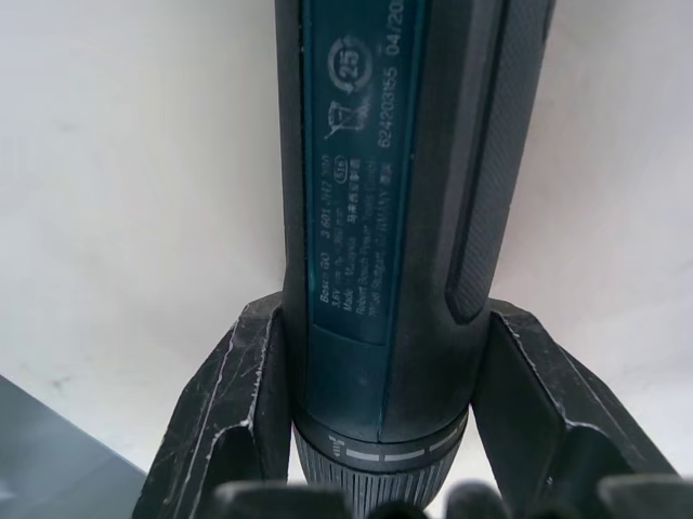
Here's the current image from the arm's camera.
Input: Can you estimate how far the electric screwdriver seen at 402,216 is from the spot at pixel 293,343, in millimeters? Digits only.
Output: 32
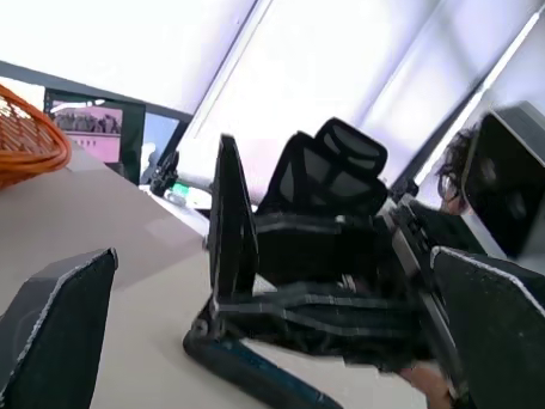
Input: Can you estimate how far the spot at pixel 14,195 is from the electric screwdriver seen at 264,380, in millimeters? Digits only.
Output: 343
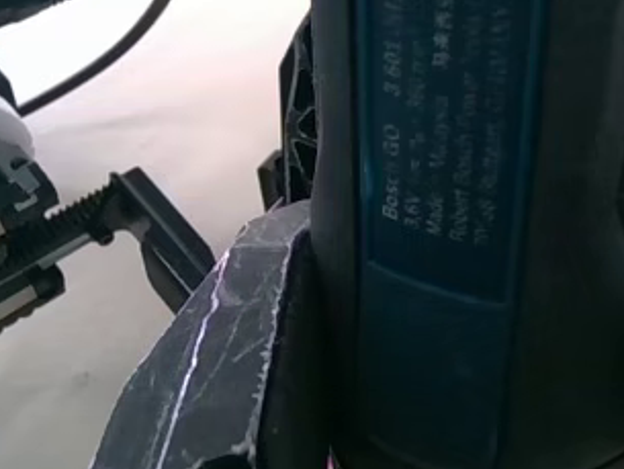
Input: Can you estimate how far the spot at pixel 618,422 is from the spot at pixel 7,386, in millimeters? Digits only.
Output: 225
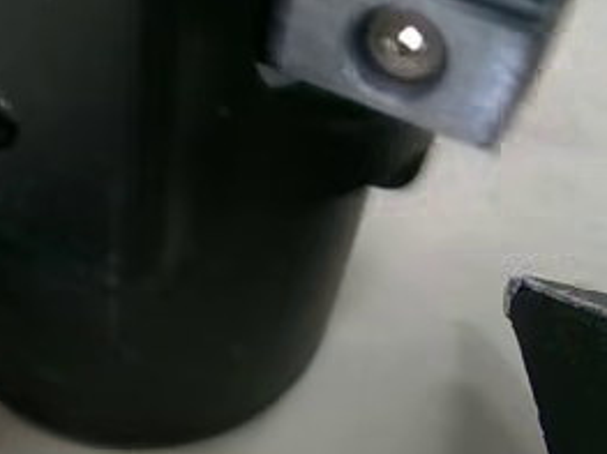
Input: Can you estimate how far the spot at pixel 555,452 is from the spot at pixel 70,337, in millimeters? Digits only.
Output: 48
